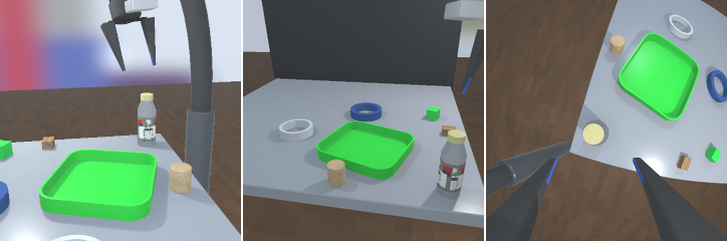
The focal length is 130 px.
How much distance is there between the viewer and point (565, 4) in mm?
1019

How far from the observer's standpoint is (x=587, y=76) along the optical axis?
3.191 ft

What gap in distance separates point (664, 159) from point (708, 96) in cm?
23.5

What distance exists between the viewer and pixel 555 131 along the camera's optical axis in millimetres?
953

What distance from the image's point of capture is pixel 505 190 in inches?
36.42

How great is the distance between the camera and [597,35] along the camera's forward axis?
99.1 cm

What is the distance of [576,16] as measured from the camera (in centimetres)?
100.6

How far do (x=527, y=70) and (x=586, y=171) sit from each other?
1.026 metres

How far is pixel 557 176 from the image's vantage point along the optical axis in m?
0.936

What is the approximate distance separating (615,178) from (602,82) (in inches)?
32.37

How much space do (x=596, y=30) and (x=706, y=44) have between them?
978 millimetres

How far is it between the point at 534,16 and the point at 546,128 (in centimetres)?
134.4

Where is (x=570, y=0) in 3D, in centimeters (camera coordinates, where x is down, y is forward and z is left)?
(-138.8, 102.3, 37.7)

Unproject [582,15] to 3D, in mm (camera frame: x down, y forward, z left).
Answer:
(-1069, 1007, 219)

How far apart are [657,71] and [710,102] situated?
0.198 m

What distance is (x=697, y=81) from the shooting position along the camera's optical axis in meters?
0.316

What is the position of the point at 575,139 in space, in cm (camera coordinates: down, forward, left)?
(4.7, 31.0, 7.6)

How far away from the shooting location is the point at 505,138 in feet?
3.122
